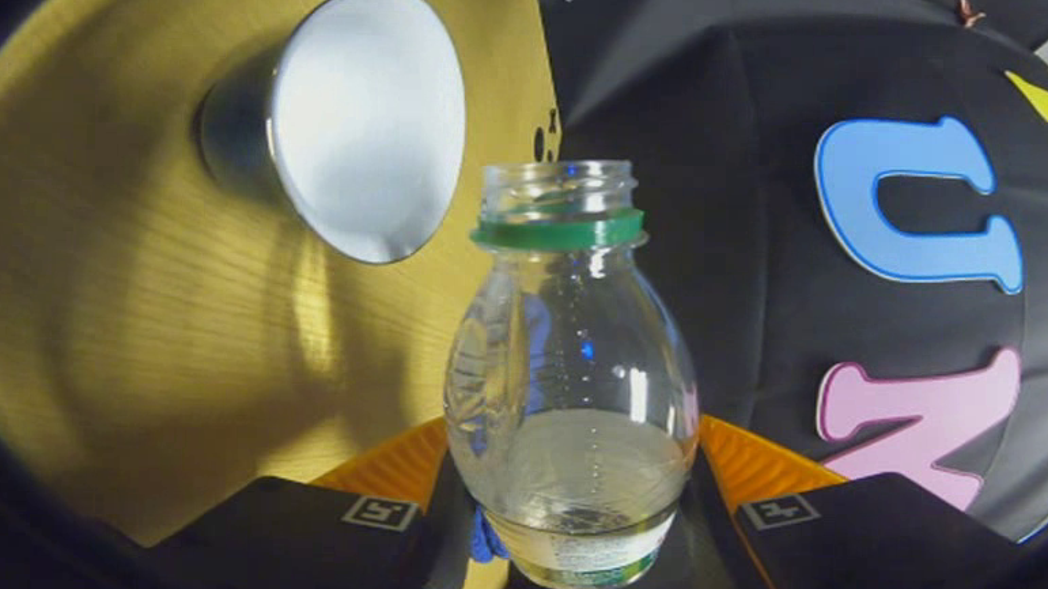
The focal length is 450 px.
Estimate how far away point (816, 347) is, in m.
0.43
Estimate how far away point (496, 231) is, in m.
0.09
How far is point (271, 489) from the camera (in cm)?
7.4
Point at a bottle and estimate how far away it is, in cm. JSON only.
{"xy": [570, 400], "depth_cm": 9.0}
